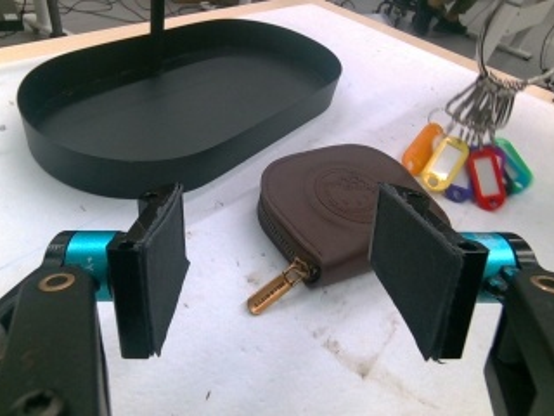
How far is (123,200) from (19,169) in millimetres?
70

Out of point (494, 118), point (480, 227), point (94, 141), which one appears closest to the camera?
point (94, 141)

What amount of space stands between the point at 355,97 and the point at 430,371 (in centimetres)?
27.7

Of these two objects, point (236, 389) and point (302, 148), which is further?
point (302, 148)

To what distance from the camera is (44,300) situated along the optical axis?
59mm

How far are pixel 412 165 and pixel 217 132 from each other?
0.155 m

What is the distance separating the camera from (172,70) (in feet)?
1.149

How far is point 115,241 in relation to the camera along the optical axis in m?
0.075

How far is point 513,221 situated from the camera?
0.967 ft

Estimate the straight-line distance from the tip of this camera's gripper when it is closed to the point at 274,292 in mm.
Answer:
86

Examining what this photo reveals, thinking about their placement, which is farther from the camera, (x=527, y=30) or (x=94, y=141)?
(x=527, y=30)

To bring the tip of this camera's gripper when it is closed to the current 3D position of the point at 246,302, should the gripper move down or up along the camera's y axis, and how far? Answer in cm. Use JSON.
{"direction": "down", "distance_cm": 4.1}

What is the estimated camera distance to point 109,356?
6.23 inches

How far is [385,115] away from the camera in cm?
37.5

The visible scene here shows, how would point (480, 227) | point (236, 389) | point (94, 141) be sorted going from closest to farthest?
1. point (236, 389)
2. point (94, 141)
3. point (480, 227)

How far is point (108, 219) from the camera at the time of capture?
21.1 centimetres

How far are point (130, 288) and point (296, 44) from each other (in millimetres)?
385

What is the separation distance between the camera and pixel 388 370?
18.5 centimetres

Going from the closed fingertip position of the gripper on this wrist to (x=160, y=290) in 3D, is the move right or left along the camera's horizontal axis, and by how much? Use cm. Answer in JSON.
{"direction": "left", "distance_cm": 2.6}

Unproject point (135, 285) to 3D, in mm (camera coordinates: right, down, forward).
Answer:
(-29, 16, 74)

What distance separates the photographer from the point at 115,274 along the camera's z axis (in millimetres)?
73

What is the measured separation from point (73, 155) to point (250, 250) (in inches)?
4.48

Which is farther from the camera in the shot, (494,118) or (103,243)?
(494,118)

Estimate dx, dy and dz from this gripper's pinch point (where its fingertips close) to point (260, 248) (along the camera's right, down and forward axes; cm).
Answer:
(-1.0, 1.6, 10.7)

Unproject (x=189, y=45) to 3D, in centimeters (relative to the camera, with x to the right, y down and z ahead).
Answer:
(-8.8, -16.3, 37.1)

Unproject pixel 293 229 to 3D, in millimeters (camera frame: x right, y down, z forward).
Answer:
(8, 12, 203)

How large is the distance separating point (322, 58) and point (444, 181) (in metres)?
0.183
